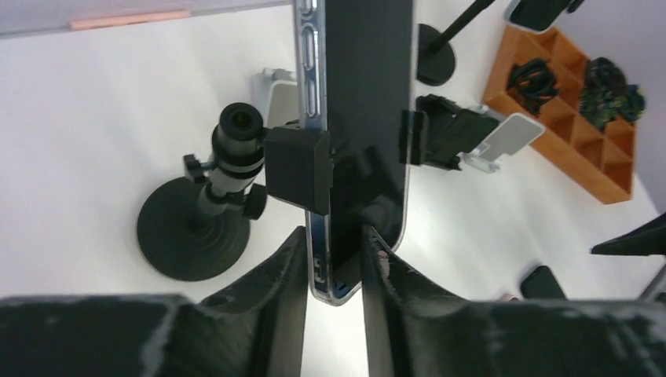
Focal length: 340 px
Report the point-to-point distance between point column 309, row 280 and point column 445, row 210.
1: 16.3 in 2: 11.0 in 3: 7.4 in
1
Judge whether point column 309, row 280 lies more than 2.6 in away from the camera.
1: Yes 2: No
1
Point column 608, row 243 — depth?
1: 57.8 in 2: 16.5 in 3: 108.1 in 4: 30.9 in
2
